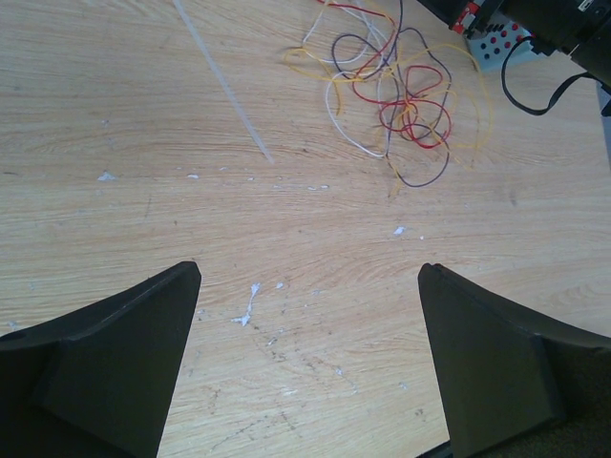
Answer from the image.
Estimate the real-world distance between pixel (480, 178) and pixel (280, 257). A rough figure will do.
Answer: ~316mm.
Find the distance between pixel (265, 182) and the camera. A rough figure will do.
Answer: ~353mm.
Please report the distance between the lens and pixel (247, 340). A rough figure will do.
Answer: ~330mm.
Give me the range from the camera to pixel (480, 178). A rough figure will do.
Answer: ~503mm.
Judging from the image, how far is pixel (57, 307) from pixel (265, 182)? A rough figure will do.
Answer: ~193mm.
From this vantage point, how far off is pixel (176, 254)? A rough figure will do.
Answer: ~308mm.
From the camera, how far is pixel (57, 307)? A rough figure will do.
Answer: ~265mm.
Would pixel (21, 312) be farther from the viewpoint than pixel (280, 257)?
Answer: No.
